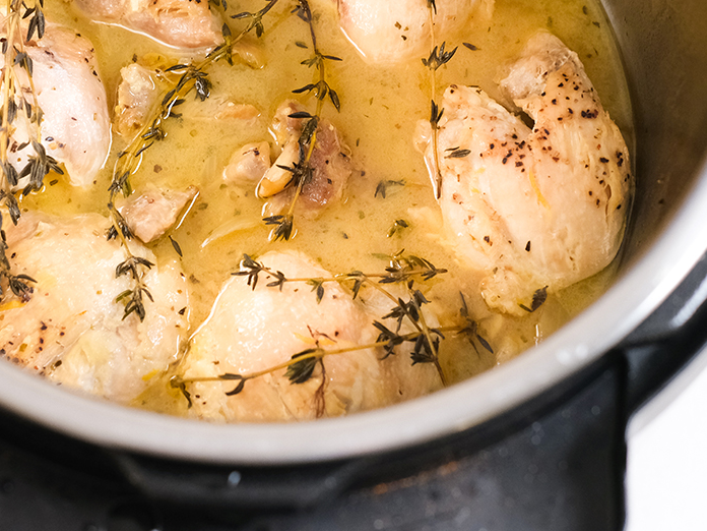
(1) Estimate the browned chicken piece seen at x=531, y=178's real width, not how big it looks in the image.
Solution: Probably around 54 millimetres.
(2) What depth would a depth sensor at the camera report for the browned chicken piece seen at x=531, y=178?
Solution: 359 millimetres or so.
